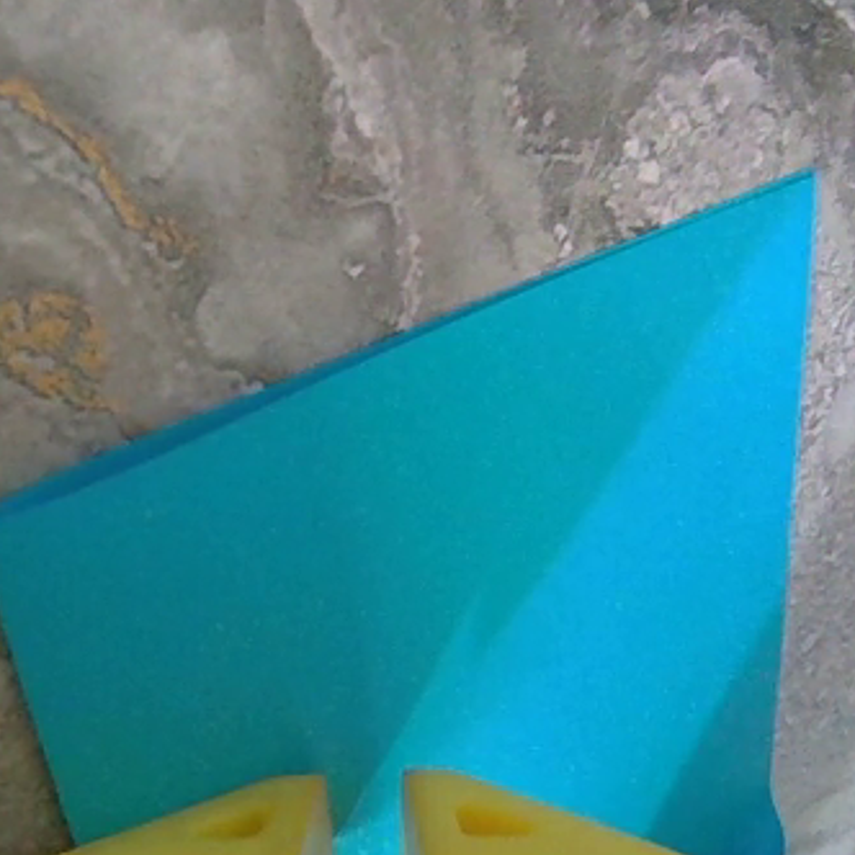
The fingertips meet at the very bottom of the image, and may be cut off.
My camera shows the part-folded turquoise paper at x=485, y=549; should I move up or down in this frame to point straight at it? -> up
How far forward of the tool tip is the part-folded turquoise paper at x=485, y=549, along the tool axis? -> 0.014 meters
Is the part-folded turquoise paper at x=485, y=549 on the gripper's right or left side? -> right
